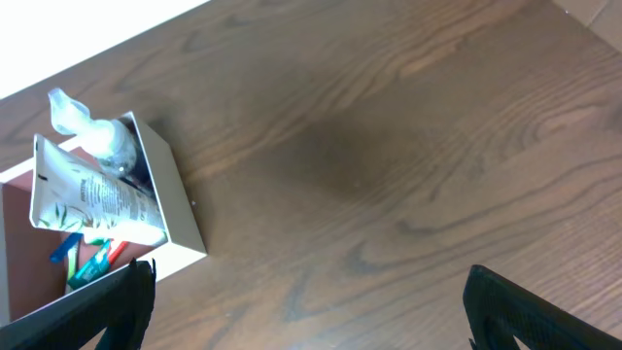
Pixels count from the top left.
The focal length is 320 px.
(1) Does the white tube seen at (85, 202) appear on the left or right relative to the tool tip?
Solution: left
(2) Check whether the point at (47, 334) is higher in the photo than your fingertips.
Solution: no
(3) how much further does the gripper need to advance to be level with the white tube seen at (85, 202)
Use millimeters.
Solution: 157
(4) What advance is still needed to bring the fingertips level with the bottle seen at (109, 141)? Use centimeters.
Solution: 25.5
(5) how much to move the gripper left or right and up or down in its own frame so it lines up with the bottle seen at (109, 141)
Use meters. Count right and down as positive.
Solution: [-0.220, 0.040]
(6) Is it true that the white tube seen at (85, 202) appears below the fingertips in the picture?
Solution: no
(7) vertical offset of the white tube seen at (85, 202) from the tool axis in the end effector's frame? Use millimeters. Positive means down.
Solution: 61
